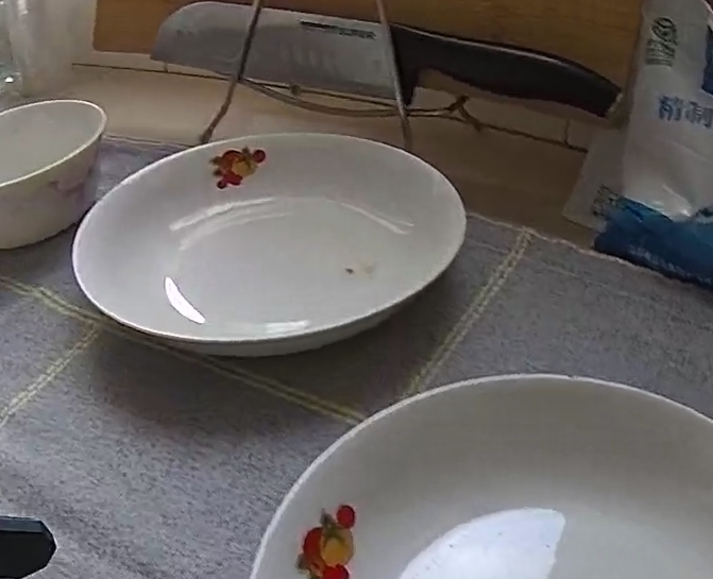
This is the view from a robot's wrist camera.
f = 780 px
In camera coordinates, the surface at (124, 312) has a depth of 0.330 m.
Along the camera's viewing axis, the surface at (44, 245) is 0.415 m out.
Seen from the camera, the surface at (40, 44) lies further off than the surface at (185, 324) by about 0.250 m.
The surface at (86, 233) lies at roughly 0.362 m from the camera.
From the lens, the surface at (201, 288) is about 0.370 m away.
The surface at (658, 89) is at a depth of 0.382 m.
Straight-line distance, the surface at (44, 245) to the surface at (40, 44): 0.271 m.
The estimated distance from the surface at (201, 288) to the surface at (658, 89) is 0.249 m.
